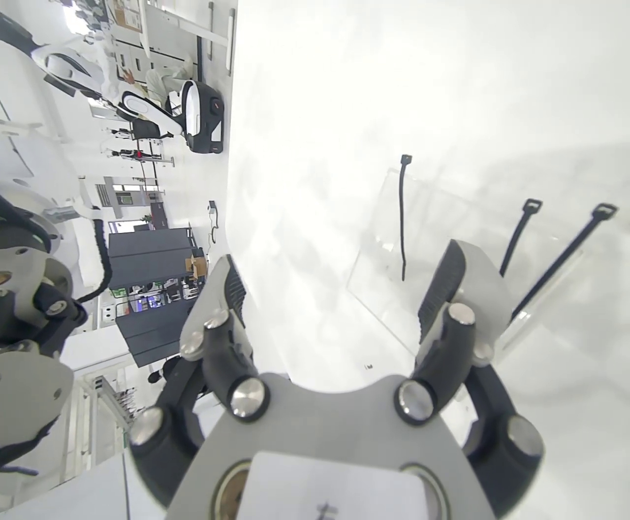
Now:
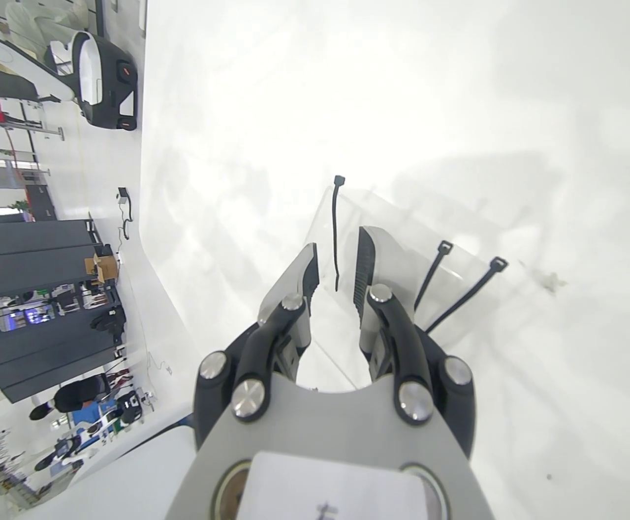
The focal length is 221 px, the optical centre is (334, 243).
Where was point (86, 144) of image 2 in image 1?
[189, 168]
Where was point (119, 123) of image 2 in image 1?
[211, 148]
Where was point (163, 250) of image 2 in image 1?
[241, 242]
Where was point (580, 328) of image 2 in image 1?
out of view
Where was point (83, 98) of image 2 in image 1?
[188, 131]
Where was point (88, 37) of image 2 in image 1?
[192, 84]
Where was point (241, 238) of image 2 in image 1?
[304, 224]
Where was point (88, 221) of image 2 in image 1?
[188, 229]
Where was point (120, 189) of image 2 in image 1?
[210, 202]
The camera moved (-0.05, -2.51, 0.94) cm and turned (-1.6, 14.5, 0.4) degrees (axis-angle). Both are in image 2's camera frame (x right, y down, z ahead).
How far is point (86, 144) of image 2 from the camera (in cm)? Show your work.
Same point in image 1: (189, 168)
Lens distortion: small
With the camera's turn undone = (189, 168) rotated by (1.6, -14.5, -0.4) degrees = (87, 143)
Shift in x = 87 - 86 = 1 px, too small to triangulate
Estimated depth: about 348.9 cm
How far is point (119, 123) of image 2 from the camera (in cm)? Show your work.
Same point in image 1: (211, 148)
Lens distortion: small
With the camera's turn undone = (211, 148) rotated by (1.6, -14.5, -0.4) degrees = (120, 121)
Shift in y = 121 - 123 = -2 px, too small to triangulate
Estimated depth: about 216.4 cm
